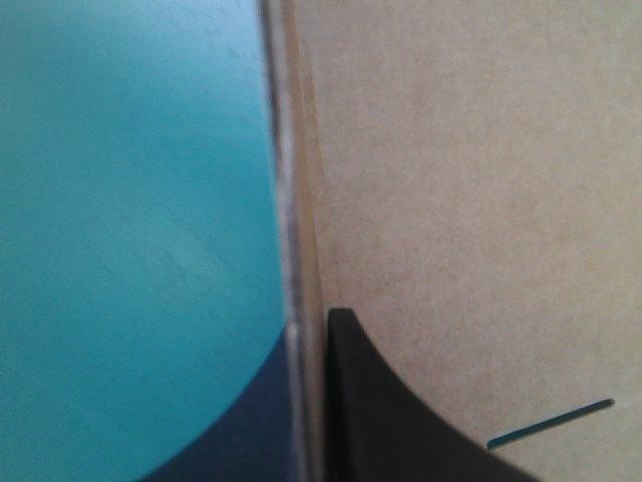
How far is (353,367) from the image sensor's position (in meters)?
0.088

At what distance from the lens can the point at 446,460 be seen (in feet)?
0.200

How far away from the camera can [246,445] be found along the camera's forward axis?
66 millimetres

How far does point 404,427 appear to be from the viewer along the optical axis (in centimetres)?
7.0

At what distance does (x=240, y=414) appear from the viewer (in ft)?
0.247

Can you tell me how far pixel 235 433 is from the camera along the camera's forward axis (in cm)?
7.0

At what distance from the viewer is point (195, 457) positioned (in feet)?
0.209

